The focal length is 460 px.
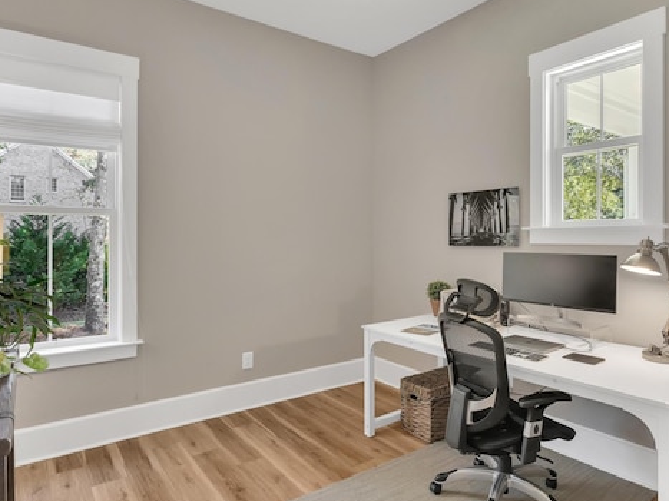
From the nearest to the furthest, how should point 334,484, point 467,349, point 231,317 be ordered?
point 467,349, point 334,484, point 231,317

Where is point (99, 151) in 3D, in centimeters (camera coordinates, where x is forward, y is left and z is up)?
(293, 147, 63)

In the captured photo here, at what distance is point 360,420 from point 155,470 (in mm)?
1317

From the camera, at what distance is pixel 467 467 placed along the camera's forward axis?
7.87 feet

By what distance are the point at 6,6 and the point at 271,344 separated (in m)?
2.67

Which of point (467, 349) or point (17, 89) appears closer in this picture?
point (467, 349)

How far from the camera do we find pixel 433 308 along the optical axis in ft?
10.7

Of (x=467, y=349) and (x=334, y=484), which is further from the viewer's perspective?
(x=334, y=484)

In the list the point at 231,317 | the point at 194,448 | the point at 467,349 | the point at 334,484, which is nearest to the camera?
the point at 467,349

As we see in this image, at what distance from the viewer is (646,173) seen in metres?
2.26

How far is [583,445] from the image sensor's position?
255 centimetres

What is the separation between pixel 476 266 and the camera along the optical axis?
3180mm

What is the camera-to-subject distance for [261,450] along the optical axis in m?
2.82

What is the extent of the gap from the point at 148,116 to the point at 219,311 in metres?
1.42

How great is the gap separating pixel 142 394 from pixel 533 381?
2.40 meters

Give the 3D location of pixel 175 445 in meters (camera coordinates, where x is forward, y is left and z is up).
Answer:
(2.90, 0.97, -1.19)

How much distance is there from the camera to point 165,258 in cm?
313

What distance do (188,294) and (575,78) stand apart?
2.86 m

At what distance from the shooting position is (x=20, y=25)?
8.58ft

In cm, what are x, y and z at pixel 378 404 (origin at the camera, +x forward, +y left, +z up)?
(353, -34, -117)

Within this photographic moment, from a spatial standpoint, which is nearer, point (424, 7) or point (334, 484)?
point (334, 484)

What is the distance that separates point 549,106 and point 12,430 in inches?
116

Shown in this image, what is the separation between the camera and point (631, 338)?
2.37 meters
